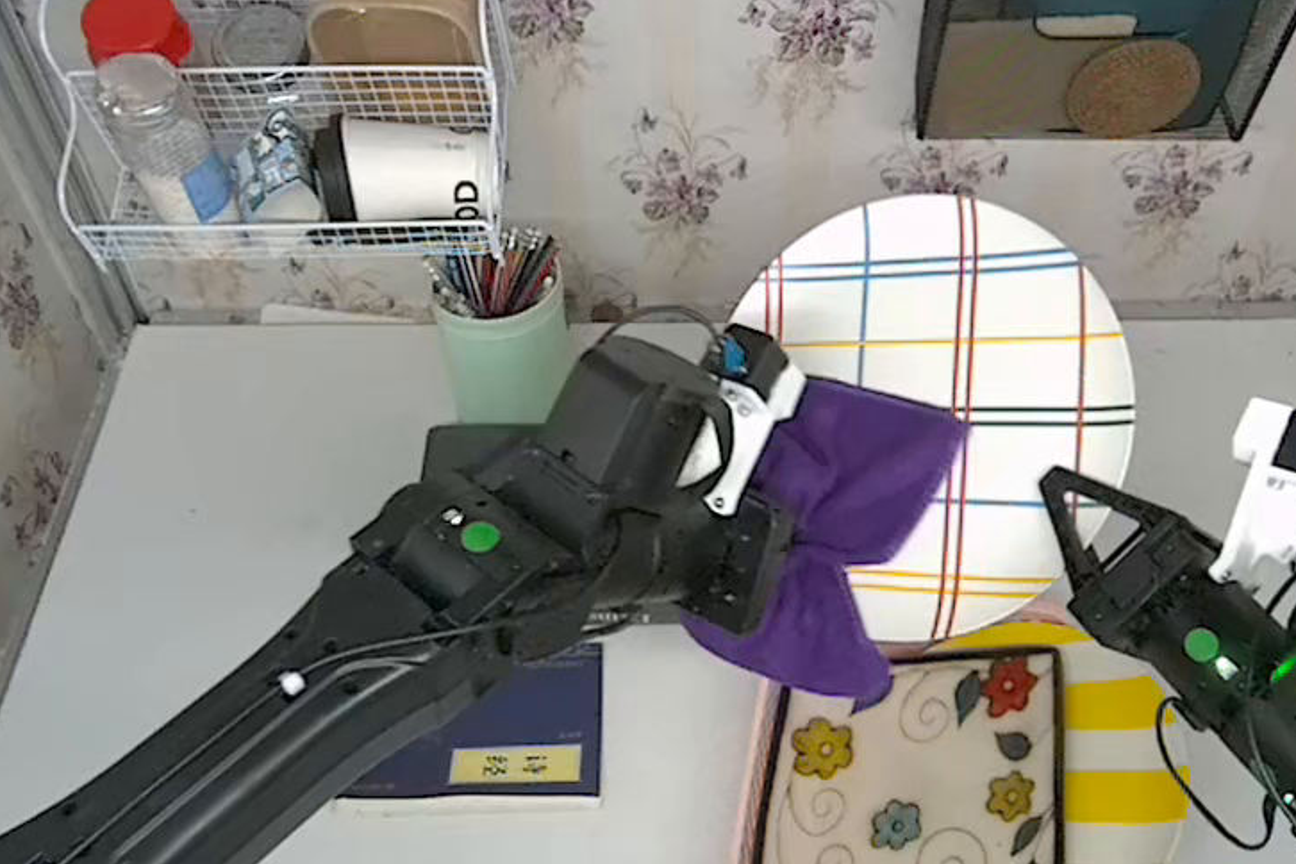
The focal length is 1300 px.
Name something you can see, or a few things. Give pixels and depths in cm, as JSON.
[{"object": "red lidded jar", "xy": [120, 20], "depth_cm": 93.7}, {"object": "navy blue book", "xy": [529, 734], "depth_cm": 95.2}, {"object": "round cork coaster", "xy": [1125, 86], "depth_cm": 98.8}, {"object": "clear plastic bottle", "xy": [152, 147], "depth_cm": 93.5}, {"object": "white cylindrical mug", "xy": [368, 170], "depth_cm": 96.0}]
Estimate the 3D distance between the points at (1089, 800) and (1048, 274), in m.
0.35
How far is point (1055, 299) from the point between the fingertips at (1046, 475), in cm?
9.6
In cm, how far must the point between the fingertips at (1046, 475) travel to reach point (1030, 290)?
10.1
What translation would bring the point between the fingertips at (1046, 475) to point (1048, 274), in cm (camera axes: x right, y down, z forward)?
0.4, -10.8, 1.3
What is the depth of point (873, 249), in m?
0.76
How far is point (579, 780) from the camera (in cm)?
91.7
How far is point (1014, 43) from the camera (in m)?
0.95
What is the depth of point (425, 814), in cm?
90.8
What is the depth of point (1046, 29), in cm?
94.0
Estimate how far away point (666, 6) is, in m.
1.04
